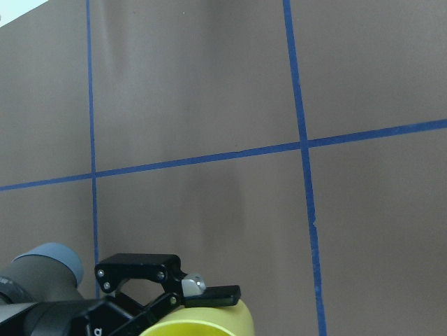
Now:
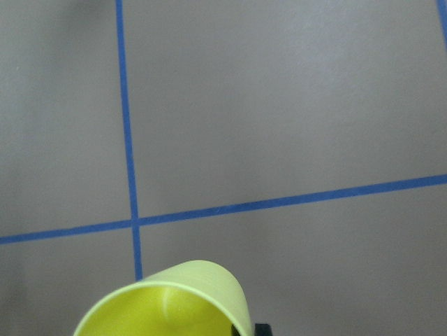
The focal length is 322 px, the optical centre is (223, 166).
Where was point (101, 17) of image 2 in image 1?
out of view
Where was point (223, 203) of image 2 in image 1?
[403, 123]
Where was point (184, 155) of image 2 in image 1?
[357, 76]
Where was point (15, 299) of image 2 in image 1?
[192, 213]
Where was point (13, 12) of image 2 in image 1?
out of view
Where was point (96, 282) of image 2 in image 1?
[265, 200]
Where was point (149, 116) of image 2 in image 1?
[317, 40]
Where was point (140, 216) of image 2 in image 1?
[308, 138]
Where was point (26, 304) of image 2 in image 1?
[201, 217]
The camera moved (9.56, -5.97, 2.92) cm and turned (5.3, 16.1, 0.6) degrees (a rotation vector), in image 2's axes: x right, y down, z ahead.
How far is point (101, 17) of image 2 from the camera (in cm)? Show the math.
Same point in image 1: out of view, so can't triangulate
Depth ≈ 46.1 cm
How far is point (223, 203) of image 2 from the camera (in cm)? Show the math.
Same point in image 1: (403, 123)
Lens distortion: small
With the camera's turn undone = (403, 123) rotated by (-5.3, -16.1, -0.6) degrees = (297, 155)
Disparity in x = 297 - 223 = 74 px
Pixels from centre = 297 - 223 = 74 px
Depth = (focal length * move right - pixels from centre * move ahead) / disparity = (322 * 9.56 - 74 * 2.92) / 74 = (3078.32 - 216.08) / 74 = 2862.24 / 74 = 38.7 cm
